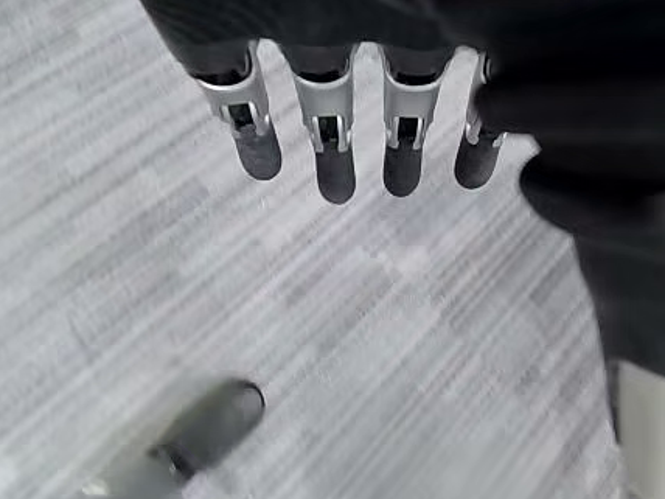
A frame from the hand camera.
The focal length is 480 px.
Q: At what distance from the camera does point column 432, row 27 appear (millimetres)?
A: 79 millimetres.
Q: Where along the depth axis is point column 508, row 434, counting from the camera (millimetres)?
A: Roughly 588 millimetres from the viewpoint.
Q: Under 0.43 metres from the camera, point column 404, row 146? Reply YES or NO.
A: YES
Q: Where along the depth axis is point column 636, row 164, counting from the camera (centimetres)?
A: It's roughly 5.8 centimetres from the lens.
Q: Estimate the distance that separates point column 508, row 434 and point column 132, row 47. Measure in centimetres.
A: That's roughly 65.5 centimetres.
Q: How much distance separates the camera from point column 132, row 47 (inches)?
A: Close to 23.7 inches.
